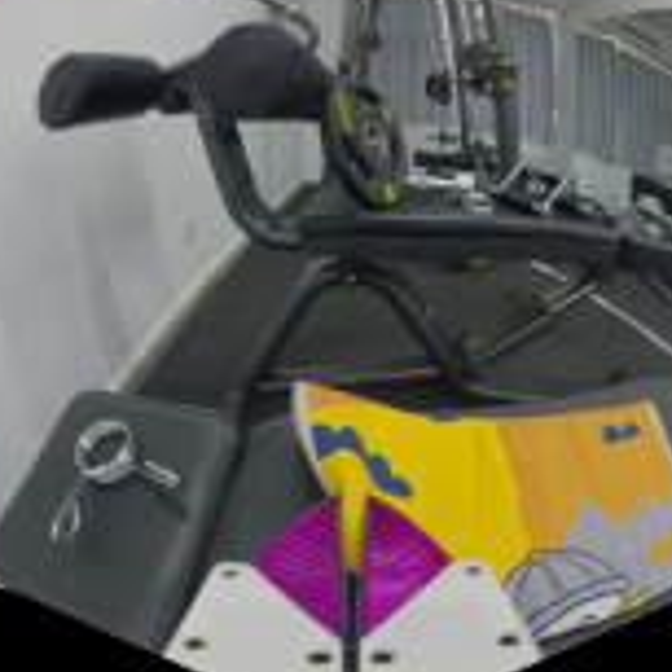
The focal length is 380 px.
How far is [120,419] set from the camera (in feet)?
1.067

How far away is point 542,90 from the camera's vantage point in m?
3.438

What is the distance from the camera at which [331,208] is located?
0.687 m

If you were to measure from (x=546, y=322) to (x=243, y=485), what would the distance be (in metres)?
0.800

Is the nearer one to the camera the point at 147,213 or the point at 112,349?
the point at 112,349

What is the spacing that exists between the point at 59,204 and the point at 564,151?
16.237ft

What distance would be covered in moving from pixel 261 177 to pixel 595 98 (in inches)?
173.52

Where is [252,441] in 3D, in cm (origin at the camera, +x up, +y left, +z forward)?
(-9.0, 7.3, 31.8)

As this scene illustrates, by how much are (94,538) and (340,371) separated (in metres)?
0.860

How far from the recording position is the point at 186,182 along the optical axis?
140.7 centimetres

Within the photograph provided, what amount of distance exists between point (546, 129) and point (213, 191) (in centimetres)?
422.0

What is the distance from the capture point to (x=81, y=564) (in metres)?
0.197

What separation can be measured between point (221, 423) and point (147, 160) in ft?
3.799

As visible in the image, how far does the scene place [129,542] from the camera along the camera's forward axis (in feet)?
0.735

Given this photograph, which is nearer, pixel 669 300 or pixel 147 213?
pixel 147 213

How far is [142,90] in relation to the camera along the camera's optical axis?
1.734 feet

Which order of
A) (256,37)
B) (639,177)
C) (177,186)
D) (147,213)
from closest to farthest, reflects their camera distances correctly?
(256,37) → (147,213) → (177,186) → (639,177)

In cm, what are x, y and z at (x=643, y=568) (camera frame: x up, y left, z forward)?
(-15.6, -20.7, 15.5)

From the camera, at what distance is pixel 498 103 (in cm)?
169.2

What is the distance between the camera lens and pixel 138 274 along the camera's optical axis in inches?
45.62

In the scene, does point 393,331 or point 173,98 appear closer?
point 173,98

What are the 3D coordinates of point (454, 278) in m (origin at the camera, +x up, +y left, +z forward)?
(0.289, -0.585, 1.837)

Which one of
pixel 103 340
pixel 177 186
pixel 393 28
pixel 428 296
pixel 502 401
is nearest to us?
pixel 502 401
